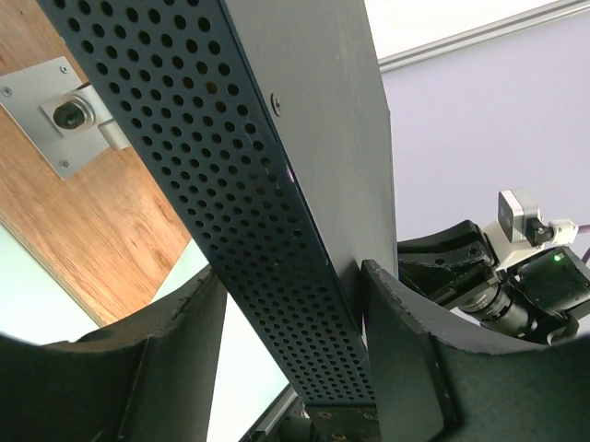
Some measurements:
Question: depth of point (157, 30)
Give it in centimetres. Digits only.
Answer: 8.0

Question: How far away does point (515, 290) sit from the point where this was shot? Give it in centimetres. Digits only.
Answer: 38.5

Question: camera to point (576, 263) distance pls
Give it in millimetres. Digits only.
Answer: 358

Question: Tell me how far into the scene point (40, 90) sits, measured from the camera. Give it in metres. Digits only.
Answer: 0.348

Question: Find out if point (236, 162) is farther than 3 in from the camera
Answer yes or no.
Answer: yes

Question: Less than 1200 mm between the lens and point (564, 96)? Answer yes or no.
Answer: yes

